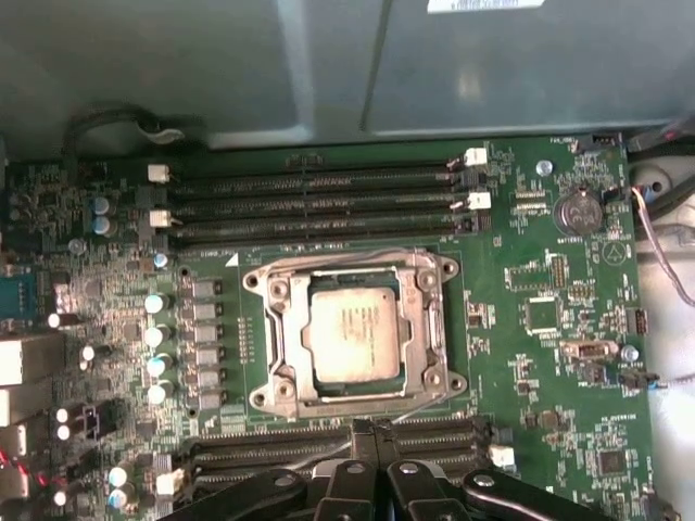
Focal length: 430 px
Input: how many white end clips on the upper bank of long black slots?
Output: Four
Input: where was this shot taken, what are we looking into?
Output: It's the inside of an opened computer or server chassis.
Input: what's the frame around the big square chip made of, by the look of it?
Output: It looks like silvery metal.
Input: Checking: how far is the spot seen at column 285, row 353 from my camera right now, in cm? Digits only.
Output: 19.8
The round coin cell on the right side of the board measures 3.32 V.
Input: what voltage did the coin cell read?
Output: 3.32 V
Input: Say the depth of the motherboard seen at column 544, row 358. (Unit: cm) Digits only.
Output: 20.9
